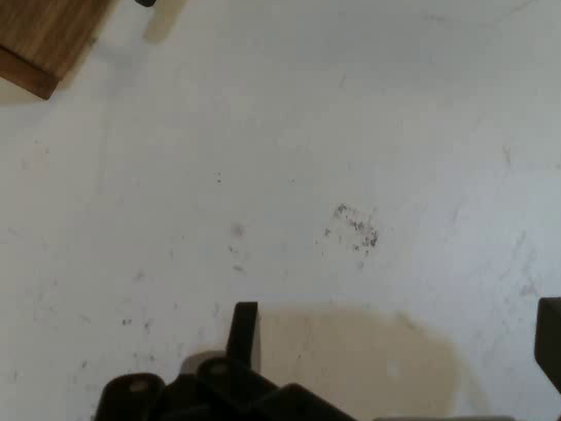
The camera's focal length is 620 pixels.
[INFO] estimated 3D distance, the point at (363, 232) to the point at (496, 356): 0.110 meters.
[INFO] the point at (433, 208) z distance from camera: 0.399 meters.
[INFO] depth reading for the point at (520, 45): 0.404 meters.
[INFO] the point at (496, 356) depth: 0.382 meters.
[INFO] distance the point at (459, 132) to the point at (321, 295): 0.138 meters.
